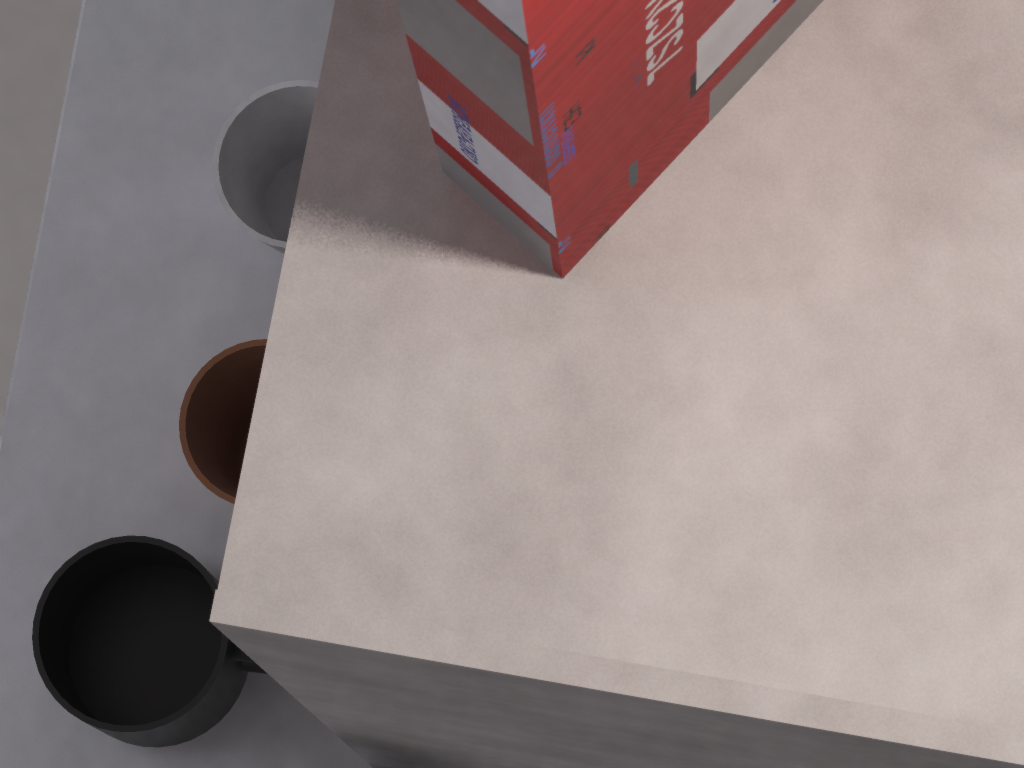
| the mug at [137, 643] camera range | 159.4 centimetres |
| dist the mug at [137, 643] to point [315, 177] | 58.5 centimetres |
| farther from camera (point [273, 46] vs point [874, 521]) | Point [273, 46] |
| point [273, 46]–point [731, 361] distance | 66.7 centimetres |
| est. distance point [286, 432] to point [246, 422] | 56.8 centimetres |
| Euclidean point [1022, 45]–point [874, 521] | 16.2 centimetres |
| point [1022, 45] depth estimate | 105.1 centimetres |
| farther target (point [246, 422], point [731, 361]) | Point [246, 422] |
